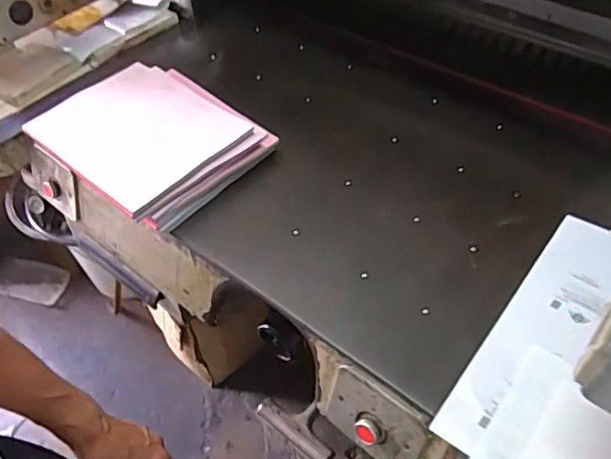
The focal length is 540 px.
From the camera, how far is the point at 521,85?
1036mm

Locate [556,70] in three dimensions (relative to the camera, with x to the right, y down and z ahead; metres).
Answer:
(0.446, -0.283, 0.957)

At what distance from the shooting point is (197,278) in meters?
0.738

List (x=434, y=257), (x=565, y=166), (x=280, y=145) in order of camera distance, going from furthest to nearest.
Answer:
(x=280, y=145), (x=565, y=166), (x=434, y=257)

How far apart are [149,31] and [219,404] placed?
3.279 feet

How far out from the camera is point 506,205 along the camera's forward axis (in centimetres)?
73.4

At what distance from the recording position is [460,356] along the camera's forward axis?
0.590 metres

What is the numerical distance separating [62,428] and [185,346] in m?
0.912

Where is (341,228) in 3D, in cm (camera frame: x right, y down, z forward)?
(4.9, -0.2, 73.1)

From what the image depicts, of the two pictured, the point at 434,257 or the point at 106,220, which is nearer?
the point at 434,257

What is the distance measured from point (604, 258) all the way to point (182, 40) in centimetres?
86.4

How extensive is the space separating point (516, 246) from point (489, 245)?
0.110ft

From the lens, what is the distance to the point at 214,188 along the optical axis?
0.769 meters

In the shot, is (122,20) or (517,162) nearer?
(517,162)

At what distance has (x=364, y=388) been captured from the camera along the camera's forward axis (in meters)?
0.601

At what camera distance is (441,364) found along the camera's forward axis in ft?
1.928

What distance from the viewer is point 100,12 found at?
3.581 feet

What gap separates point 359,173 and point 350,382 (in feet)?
1.040

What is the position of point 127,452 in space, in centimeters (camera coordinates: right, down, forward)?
(-17.7, 22.2, 53.6)

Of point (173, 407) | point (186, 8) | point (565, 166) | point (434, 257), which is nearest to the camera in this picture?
point (434, 257)

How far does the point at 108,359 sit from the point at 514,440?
1.387 meters

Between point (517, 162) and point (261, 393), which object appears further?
point (261, 393)

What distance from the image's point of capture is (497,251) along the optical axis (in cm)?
68.6
